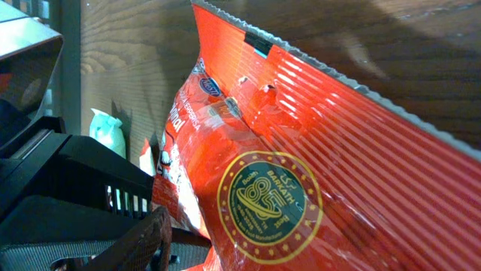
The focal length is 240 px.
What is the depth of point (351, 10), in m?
0.085
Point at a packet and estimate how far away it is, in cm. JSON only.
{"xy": [316, 166], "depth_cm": 7.9}
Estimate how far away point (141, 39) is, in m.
0.226
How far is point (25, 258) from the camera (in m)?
0.077
